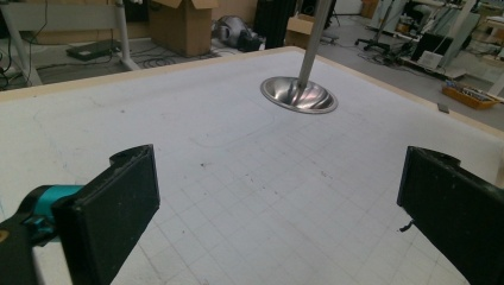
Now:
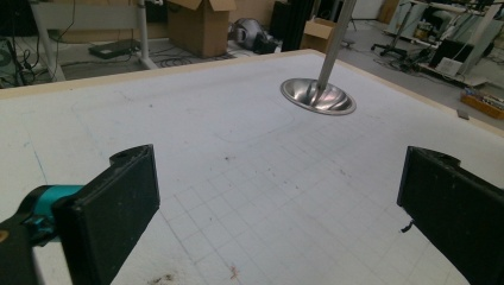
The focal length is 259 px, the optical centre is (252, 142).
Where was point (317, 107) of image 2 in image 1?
[299, 106]
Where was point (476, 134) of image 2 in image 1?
[455, 128]
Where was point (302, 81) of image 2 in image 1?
[283, 79]
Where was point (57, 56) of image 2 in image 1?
[31, 59]
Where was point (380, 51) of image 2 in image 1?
[364, 46]
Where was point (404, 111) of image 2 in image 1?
[386, 106]
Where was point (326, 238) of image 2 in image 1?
[306, 245]
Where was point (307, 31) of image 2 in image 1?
[290, 27]
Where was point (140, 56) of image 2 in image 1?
[121, 57]
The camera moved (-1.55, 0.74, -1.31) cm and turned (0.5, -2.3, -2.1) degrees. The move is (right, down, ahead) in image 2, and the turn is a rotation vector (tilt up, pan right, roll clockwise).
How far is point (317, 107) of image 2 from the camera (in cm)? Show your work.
Match in image 1: (299, 106)
Lens distortion: small
Corrected for the turn = (299, 106) rotated by (-0.5, 2.3, 2.1) degrees = (311, 110)
Shift in x = 311 - 317 = -6 px, too small to triangulate
Depth: about 45.5 cm
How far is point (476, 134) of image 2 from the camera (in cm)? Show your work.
Match in image 1: (455, 128)
Lens distortion: small
Corrected for the turn = (455, 128) rotated by (-0.5, 2.3, 2.1) degrees = (473, 138)
Shift in y = 138 - 134 = 4 px, too small to triangulate
Depth: about 48.4 cm
